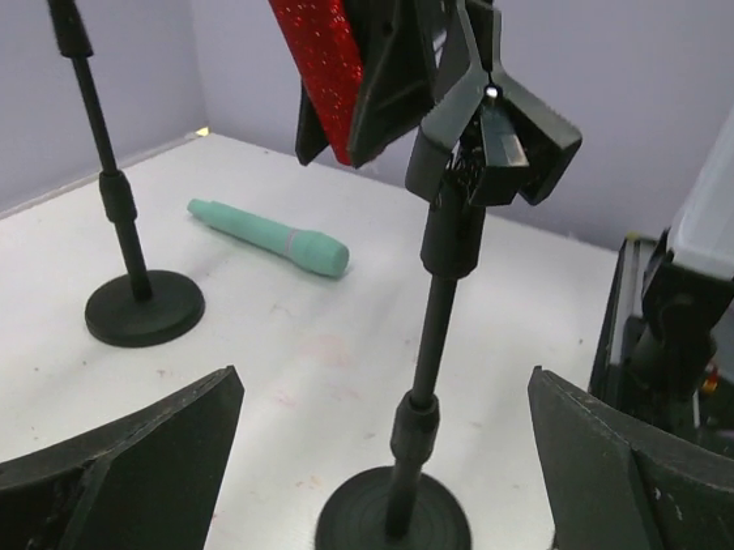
Input: Please find the distance between the stand at pixel (145, 307) and the gripper's fingertips.
[a] 16.9 inches
[b] 34.2 inches
[c] 8.3 inches
Output: a
Input: Where does the mint-green microphone at pixel (314, 251) sit laterally compared with the fingertips?
[a] right 3.8 inches
[b] left 3.8 inches
Output: b
Input: If the gripper moves 7 inches in the direction it points, is it still short of the mint-green microphone at pixel (314, 251), or not?
[a] No
[b] Yes
Output: b
Input: Does the end effector have to travel left to line up with the red microphone at pixel (316, 29)?
[a] No
[b] Yes
Output: b
Input: How far in the gripper's pointing direction does the red microphone at pixel (316, 29) lie beyond the fingertips?
[a] 2.8 inches
[b] 4.1 inches
[c] 9.1 inches
[d] 6.1 inches
Output: c
